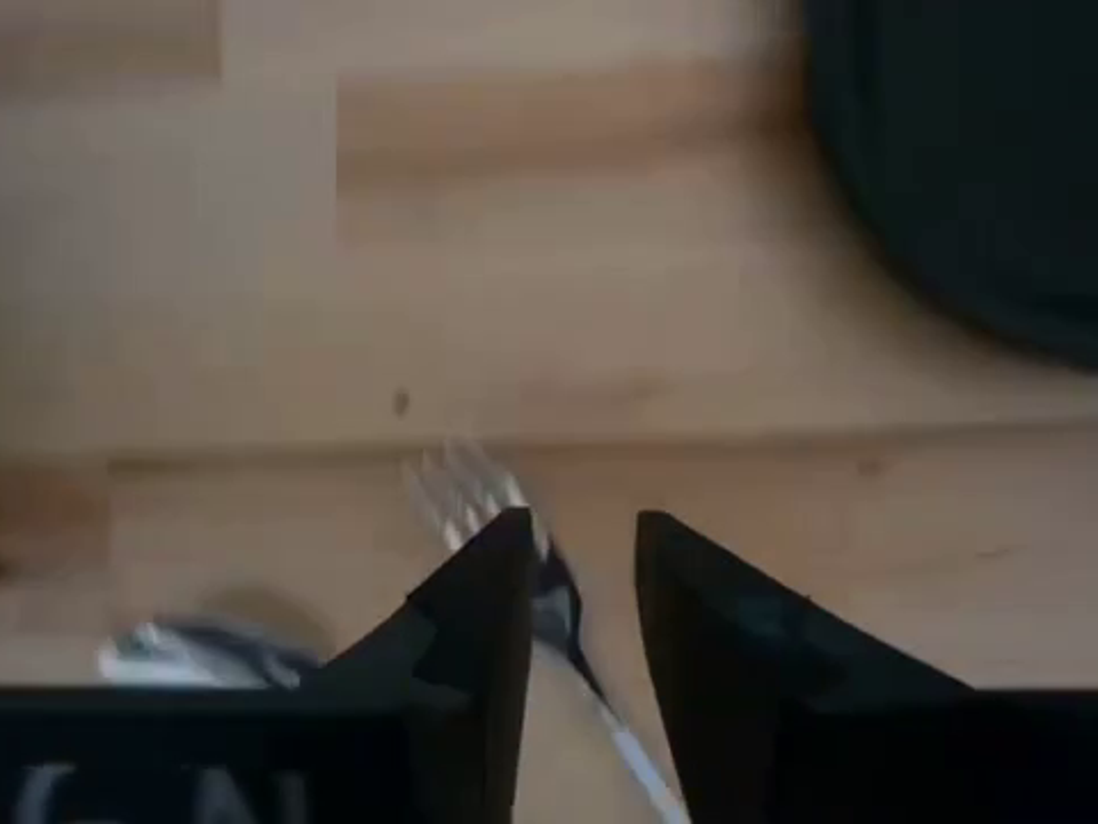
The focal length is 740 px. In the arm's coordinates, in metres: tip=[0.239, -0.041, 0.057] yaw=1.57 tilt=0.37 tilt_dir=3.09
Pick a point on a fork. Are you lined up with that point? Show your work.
Fork: at (472, 495)
Where the gripper would land: (562, 505)
Error right in the picture ≈ -0.022 m
Error up in the picture ≈ 0.002 m
Picture right, in the arm's axes = (cos(yaw), sin(yaw)) = (cos(1.57), sin(1.57)) = (0.001, 1.000)
Picture up, in the arm's axes = (-sin(yaw), cos(yaw)) = (-1.000, 0.001)
Move = error right × picture right + error up × picture up = -0.022 × (0.001, 1.000) + 0.002 × (-1.000, 0.001) = (-0.002, -0.022) m
Goal = tip + move = (0.239, -0.041) + (-0.002, -0.022) = (0.237, -0.063) m
Distance to move = √((-0.002)² + (-0.022)²) = 0.022 m
Lined up (within 0.02 m)? 0.022 ≥ 0.02, so no
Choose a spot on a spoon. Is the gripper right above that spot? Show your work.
Spoon: at (211, 655)
Where the gripper would land: (562, 505)
Error right in the picture ≈ -0.087 m
Error up in the picture ≈ -0.037 m
Picture right, in the arm's axes = (cos(yaw), sin(yaw)) = (cos(1.57), sin(1.57)) = (0.001, 1.000)
Picture up, in the arm's axes = (-sin(yaw), cos(yaw)) = (-1.000, 0.001)
Move = error right × picture right + error up × picture up = -0.087 × (0.001, 1.000) + (-0.037) × (-1.000, 0.001) = (0.037, -0.087) m
Goal = tip + move = (0.239, -0.041) + (0.037, -0.087) = (0.276, -0.128) m
Distance to move = √(0.037² + (-0.087)²) = 0.095 m
Lined up (within 0.02 m)? 0.095 ≥ 0.02, so no
